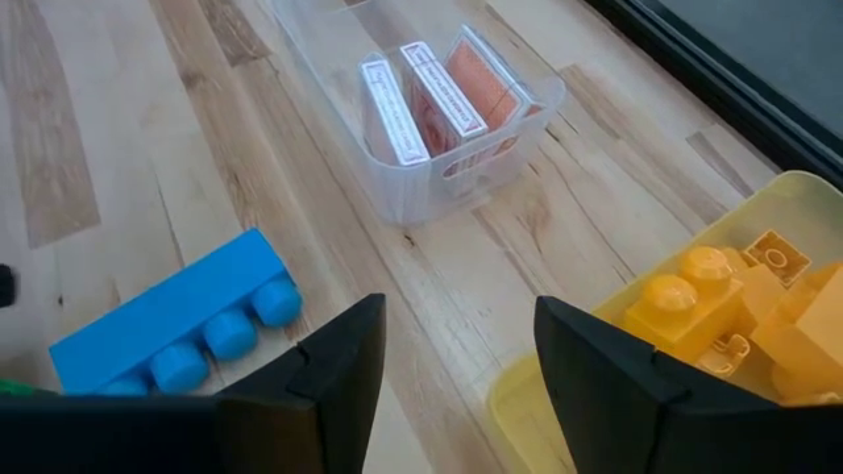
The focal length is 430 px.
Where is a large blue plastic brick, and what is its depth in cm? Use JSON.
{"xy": [133, 354], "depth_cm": 23.6}
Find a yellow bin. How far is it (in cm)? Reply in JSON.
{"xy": [794, 208], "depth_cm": 27.7}
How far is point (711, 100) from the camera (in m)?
0.381
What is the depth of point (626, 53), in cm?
41.6
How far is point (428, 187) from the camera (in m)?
0.274
